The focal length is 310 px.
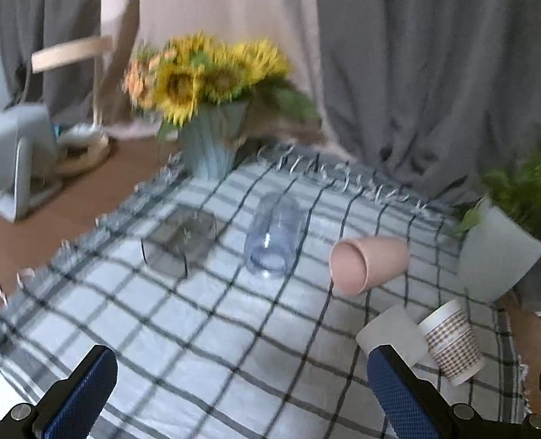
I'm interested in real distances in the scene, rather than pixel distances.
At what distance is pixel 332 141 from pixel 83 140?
0.553 metres

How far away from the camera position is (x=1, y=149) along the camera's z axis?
33.9 cm

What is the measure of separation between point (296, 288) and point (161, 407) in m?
0.219

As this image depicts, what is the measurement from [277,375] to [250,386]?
3.2 centimetres

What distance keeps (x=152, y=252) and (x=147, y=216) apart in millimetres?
87

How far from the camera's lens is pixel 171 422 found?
224mm

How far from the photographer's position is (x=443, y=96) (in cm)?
43.7

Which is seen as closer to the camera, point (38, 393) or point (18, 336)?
point (38, 393)

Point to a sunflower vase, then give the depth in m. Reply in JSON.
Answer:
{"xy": [213, 143], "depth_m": 0.521}

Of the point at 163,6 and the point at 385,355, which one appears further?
the point at 163,6

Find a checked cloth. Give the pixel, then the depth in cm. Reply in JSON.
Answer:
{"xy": [196, 371], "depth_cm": 27.3}

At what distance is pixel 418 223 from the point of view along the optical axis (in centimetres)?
55.5

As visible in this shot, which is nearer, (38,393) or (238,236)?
(38,393)

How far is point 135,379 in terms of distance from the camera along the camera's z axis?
0.826 feet

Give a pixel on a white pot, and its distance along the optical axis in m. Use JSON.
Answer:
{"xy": [504, 252], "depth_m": 0.353}

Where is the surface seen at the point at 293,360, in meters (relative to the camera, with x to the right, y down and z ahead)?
(0.027, 0.149, 0.299)

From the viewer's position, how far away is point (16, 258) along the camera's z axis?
0.349m

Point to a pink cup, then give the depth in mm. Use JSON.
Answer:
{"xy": [367, 264], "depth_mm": 348}

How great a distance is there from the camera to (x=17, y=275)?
32.1 cm

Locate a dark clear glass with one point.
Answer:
[181, 239]

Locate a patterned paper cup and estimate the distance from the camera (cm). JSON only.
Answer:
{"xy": [452, 344], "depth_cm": 28.3}

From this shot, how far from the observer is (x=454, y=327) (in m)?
0.291

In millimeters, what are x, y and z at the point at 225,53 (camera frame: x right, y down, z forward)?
(-64, -266, 430)
